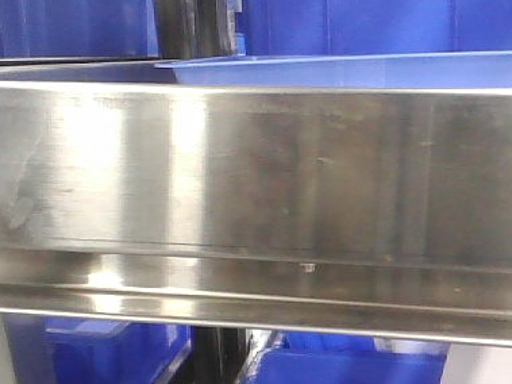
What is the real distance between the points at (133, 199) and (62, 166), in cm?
3.2
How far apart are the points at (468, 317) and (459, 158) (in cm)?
8.0
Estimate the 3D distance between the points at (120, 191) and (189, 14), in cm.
81.4
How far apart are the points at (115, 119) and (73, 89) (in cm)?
2.0
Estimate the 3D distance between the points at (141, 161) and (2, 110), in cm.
6.2
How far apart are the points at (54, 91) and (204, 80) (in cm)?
25.4
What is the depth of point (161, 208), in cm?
26.9
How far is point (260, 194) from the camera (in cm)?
26.2
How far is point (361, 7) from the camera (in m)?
0.72
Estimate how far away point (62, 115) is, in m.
0.27
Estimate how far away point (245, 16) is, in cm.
75.6
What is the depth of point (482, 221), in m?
0.25
